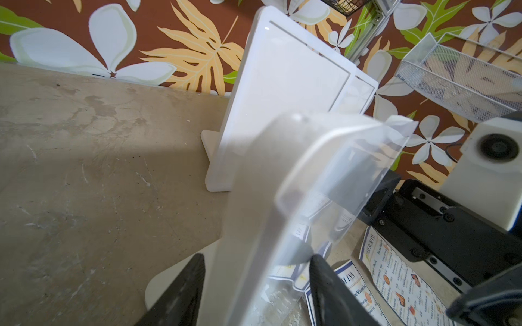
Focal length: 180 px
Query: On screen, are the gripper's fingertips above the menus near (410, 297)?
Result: Yes.
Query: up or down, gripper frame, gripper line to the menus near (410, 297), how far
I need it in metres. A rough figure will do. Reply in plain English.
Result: Nudge it 0.27m down.
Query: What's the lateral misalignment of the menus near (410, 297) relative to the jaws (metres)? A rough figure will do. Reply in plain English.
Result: Maybe 0.28m to the right.
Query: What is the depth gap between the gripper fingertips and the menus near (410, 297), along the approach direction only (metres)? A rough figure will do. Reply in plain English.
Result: 0.13m forward.
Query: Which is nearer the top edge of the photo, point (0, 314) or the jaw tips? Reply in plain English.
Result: The jaw tips are nearer the top of the photo than point (0, 314).
